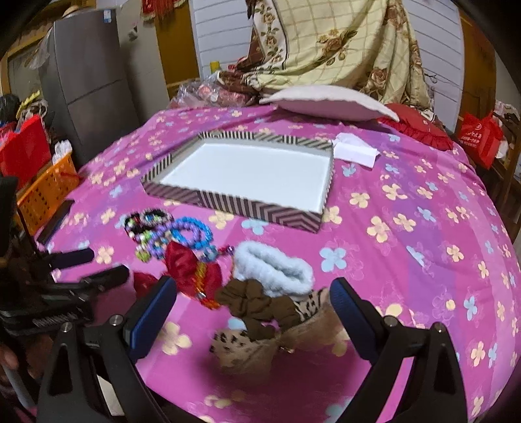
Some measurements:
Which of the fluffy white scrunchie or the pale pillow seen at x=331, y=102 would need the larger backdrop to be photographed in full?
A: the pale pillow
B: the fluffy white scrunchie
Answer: A
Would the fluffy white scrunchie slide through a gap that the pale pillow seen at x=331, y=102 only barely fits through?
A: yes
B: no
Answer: A
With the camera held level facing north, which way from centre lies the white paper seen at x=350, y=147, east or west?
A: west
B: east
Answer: B
